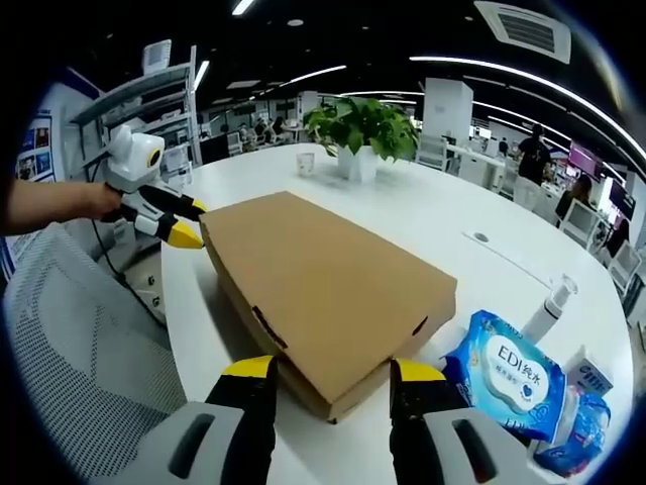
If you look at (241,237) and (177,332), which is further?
(177,332)

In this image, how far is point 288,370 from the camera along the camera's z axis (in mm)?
105

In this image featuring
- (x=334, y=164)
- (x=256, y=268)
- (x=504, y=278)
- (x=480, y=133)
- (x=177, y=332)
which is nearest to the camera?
(x=256, y=268)

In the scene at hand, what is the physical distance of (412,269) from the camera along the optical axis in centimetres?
16.1

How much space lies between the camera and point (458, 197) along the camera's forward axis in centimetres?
63.3

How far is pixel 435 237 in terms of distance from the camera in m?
0.407

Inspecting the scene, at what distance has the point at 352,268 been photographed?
0.162 meters

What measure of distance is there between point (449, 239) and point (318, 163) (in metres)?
0.741

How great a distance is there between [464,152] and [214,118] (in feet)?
20.334

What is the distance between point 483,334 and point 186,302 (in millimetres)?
395

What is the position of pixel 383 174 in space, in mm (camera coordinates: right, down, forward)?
(200, -337, 786)

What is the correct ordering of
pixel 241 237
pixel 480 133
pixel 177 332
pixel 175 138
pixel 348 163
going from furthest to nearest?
pixel 480 133, pixel 175 138, pixel 348 163, pixel 177 332, pixel 241 237

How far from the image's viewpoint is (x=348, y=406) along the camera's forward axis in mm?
101

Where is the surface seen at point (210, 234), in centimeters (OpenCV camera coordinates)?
(-12.7, -2.5, 19.5)

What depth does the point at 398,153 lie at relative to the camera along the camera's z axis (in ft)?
2.011

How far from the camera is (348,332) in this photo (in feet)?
0.373

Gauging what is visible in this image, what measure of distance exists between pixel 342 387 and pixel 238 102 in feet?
22.848

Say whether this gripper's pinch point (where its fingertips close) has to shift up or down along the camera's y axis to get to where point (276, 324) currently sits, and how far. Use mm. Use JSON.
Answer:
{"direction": "up", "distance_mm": 18}

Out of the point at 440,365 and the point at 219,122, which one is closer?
the point at 440,365

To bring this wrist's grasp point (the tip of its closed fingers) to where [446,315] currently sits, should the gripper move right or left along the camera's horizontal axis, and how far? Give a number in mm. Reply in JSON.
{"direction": "right", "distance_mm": 86}

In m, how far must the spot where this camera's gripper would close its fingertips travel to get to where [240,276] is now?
0.092

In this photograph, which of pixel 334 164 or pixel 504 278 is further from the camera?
pixel 334 164

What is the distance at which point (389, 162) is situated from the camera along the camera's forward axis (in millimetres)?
1016

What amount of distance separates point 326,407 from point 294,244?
0.442 ft

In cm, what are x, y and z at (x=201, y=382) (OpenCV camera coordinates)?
(-14.3, 13.4, 17.2)

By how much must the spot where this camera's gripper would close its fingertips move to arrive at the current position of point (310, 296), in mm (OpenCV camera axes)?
(-26, -31, 8)

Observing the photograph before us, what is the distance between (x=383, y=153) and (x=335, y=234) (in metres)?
0.513
